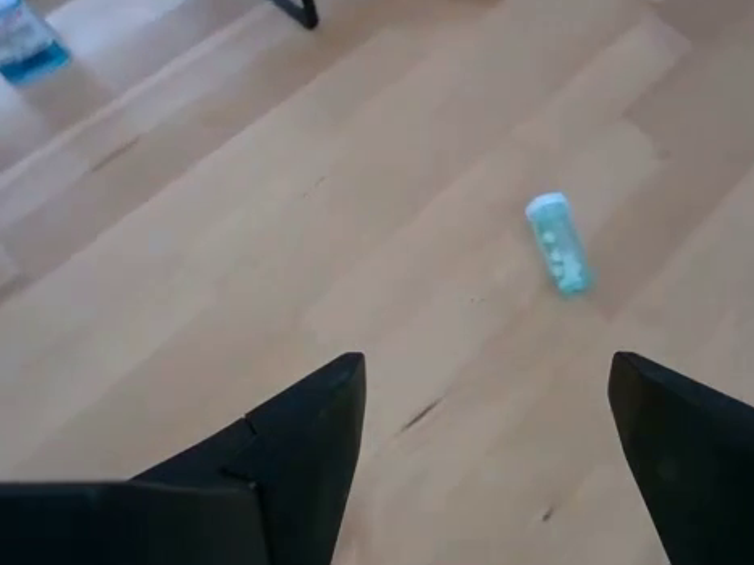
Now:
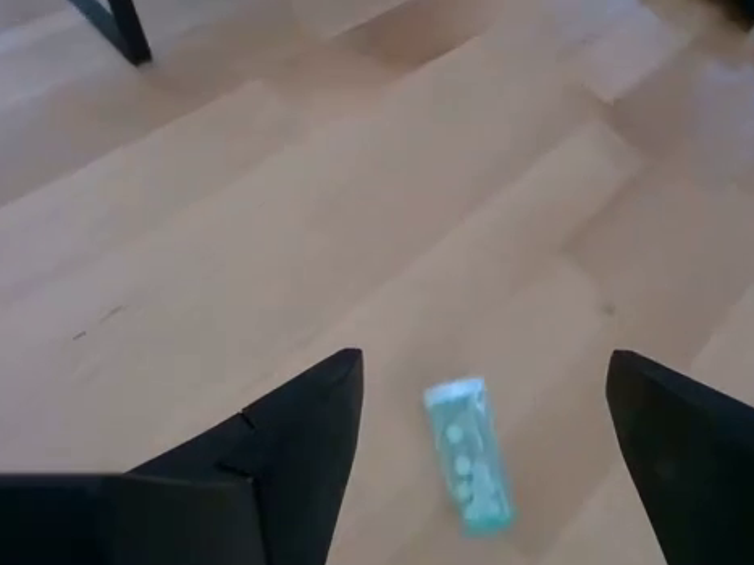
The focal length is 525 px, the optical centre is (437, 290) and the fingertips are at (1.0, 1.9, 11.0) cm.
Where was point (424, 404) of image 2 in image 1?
[525, 217]
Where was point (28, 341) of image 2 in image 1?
[276, 199]
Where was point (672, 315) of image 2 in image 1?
[716, 155]
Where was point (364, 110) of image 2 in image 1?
[463, 38]
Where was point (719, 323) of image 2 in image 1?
out of view
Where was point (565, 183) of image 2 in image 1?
[623, 68]
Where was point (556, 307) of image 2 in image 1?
[618, 155]
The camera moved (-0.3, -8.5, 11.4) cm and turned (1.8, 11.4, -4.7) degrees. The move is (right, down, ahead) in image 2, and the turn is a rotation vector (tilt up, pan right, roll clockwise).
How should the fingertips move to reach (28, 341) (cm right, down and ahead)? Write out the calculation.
Same point in image 1: (276, 199)
Lens distortion: small
Corrected for the turn = (276, 199) rotated by (-1.8, -11.4, 4.7) degrees = (162, 191)
Parallax in y = 191 - 341 = -150 px
Pixels from centre = 191 - 290 = -99 px
Depth = (focal length * move down - pixels from centre * move ahead) / parallax = (525 * (-8.5) - (-99) * 11.4) / (-150) = (-4462.5 - (-1128.6)) / (-150) = -3333.9 / (-150) = 22.2 cm
Right of the camera: about -17.6 cm
Down from the camera: about 2.2 cm
Offset = (right, down, depth) - fingertips = (-17.6, 2.2, 22.2) - (1.0, 1.9, 11.0) = (-18.6, 0.3, 11.2) cm
Would the fingertips close on that exact spot? no
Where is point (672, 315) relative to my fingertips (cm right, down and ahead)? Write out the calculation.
Same point in image 1: (716, 155)
Lens distortion: small
Corrected for the turn = (716, 155) rotated by (-1.8, -11.4, 4.7) degrees = (600, 200)
Parallax in y = 200 - 315 = -115 px
Pixels from centre = 200 - 290 = -90 px
Depth = (focal length * move down - pixels from centre * move ahead) / parallax = (525 * (-8.5) - (-90) * 11.4) / (-115) = (-4462.5 - (-1026)) / (-115) = -3436.5 / (-115) = 29.9 cm
Right of the camera = (x - centre x) * depth / focal length = (672 - 437) * 29.9 / 525 = 13.4 cm
Down from the camera = (y - centre y) * depth / focal length = (315 - 290) * 29.9 / 525 = 1.4 cm
Offset = (right, down, depth) - fingertips = (13.4, 1.4, 29.9) - (1.0, 1.9, 11.0) = (12.4, -0.5, 18.9) cm
Would the fingertips close on that exact spot? no
